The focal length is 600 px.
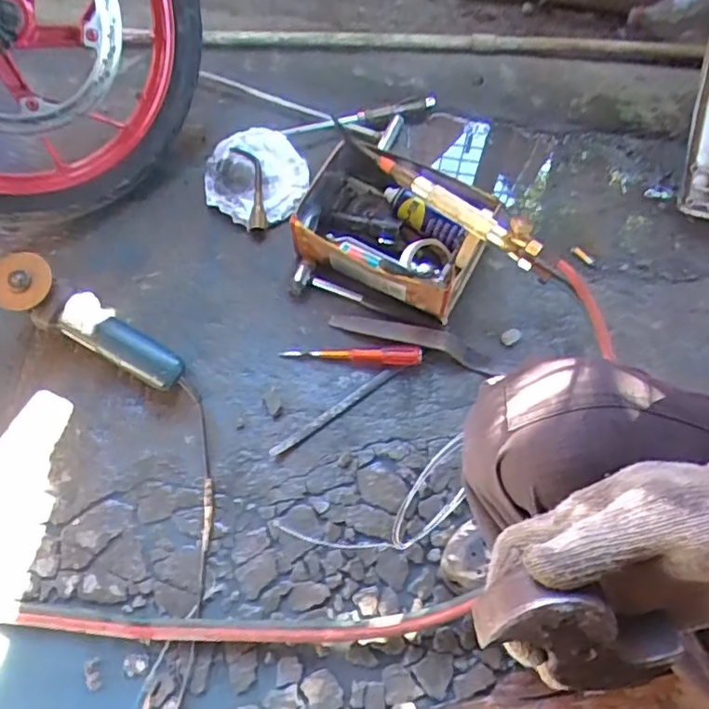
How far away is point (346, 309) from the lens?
0.886 m

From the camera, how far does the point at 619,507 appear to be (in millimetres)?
300

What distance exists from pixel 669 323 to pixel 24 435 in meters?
0.937

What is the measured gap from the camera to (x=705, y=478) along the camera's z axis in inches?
11.91

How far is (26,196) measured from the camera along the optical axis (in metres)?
0.877

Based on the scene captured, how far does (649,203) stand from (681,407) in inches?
29.81

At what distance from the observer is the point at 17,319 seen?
86.9 cm

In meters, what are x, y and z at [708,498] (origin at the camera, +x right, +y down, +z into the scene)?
(0.170, 0.069, 0.289)

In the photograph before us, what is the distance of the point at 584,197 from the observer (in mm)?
1032

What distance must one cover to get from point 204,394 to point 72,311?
0.209 m

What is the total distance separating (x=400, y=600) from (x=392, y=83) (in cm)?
91.0

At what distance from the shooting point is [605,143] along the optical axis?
1062 mm

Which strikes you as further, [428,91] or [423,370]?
[428,91]

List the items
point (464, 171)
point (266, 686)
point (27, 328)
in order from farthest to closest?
point (464, 171) > point (27, 328) > point (266, 686)

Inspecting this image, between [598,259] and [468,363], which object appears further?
[598,259]

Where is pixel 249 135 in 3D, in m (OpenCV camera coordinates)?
(-0.175, -0.367, 1.010)

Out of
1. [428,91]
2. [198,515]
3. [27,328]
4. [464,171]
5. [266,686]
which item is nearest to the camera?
[266,686]

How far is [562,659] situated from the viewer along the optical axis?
30.0 cm

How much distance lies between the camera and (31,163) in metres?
0.977

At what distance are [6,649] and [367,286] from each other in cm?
65.2

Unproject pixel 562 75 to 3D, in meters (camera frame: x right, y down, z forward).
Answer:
(0.378, -0.507, 1.096)

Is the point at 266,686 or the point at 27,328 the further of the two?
the point at 27,328

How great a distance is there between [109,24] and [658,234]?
2.863 ft
